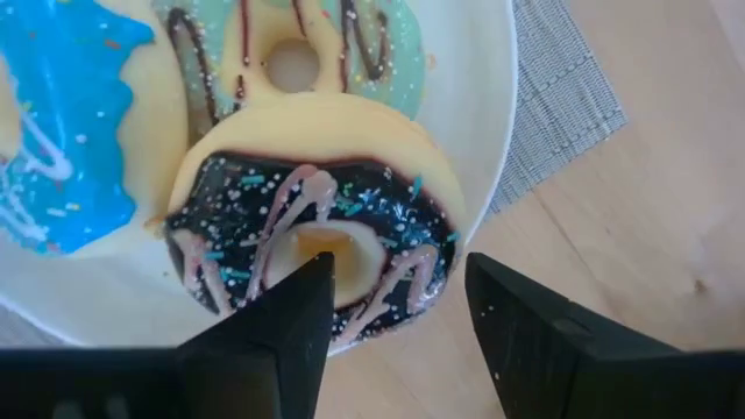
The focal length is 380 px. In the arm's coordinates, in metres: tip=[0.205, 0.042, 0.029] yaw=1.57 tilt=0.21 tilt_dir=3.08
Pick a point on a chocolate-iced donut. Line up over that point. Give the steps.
Chocolate-iced donut: pixel (257, 221)
Where the gripper would land: (408, 273)
Gap right in the picture ≈ -0.038 m
Gap up in the picture ≈ 0.018 m
Picture right, in the arm's axes = (cos(yaw), sin(yaw)) = (cos(1.57), sin(1.57)) = (0.001, 1.000)
Picture up, in the arm's axes = (-sin(yaw), cos(yaw)) = (-1.000, 0.001)
Move = gap right · picture right + gap up · picture up = -0.038 · (0.001, 1.000) + 0.018 · (-1.000, 0.001) = (-0.018, -0.038) m
Target = tip + move = (0.205, 0.042) + (-0.018, -0.038) = (0.187, 0.004) m
Length of the move = √((-0.018)² + (-0.038)²) = 0.042 m
Lined up already (within 0.02 m)? 0.042 ≥ 0.02, so no
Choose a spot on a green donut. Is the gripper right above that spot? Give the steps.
Green donut: pixel (384, 47)
Where the gripper would land: (408, 273)
Gap right in the picture ≈ -0.007 m
Gap up in the picture ≈ 0.064 m
Picture right, in the arm's axes = (cos(yaw), sin(yaw)) = (cos(1.57), sin(1.57)) = (0.001, 1.000)
Picture up, in the arm's axes = (-sin(yaw), cos(yaw)) = (-1.000, 0.001)
Move = gap right · picture right + gap up · picture up = -0.007 · (0.001, 1.000) + 0.064 · (-1.000, 0.001) = (-0.064, -0.007) m
Target = tip + move = (0.205, 0.042) + (-0.064, -0.007) = (0.141, 0.035) m
Length of the move = √((-0.064)² + (-0.007)²) = 0.064 m
Lined up (within 0.02 m)? 0.064 ≥ 0.02, so no
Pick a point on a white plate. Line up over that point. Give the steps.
White plate: pixel (489, 116)
Where the gripper would land: (408, 273)
Gap right in the picture ≈ 0.032 m
Gap up in the picture ≈ 0.047 m
Picture right, in the arm's axes = (cos(yaw), sin(yaw)) = (cos(1.57), sin(1.57)) = (0.001, 1.000)
Picture up, in the arm's axes = (-sin(yaw), cos(yaw)) = (-1.000, 0.001)
Move = gap right · picture right + gap up · picture up = 0.032 · (0.001, 1.000) + 0.047 · (-1.000, 0.001) = (-0.047, 0.032) m
Target = tip + move = (0.205, 0.042) + (-0.047, 0.032) = (0.158, 0.074) m
Length of the move = √((-0.047)² + 0.032²) = 0.057 m
Lined up already (within 0.02 m)? 0.057 ≥ 0.02, so no
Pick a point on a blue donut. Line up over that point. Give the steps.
Blue donut: pixel (58, 128)
Where the gripper would land: (408, 273)
Gap right in the picture ≈ -0.077 m
Gap up in the picture ≈ 0.040 m
Picture right, in the arm's axes = (cos(yaw), sin(yaw)) = (cos(1.57), sin(1.57)) = (0.001, 1.000)
Picture up, in the arm's axes = (-sin(yaw), cos(yaw)) = (-1.000, 0.001)
Move = gap right · picture right + gap up · picture up = -0.077 · (0.001, 1.000) + 0.040 · (-1.000, 0.001) = (-0.040, -0.077) m
Target = tip + move = (0.205, 0.042) + (-0.040, -0.077) = (0.165, -0.035) m
Length of the move = √((-0.040)² + (-0.077)²) = 0.087 m
Lined up already (within 0.02 m)? 0.087 ≥ 0.02, so no
